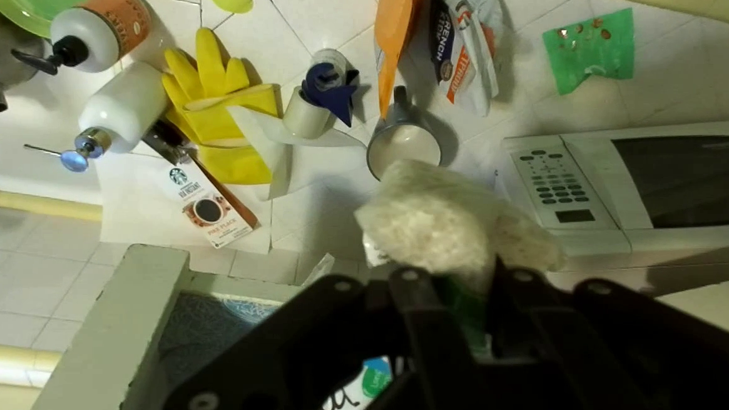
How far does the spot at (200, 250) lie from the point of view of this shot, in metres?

0.80

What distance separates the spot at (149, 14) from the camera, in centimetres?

58

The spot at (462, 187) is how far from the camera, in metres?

0.16

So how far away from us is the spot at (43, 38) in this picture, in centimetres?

69

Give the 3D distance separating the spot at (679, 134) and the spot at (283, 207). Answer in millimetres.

593

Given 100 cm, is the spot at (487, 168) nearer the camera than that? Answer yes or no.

Yes.

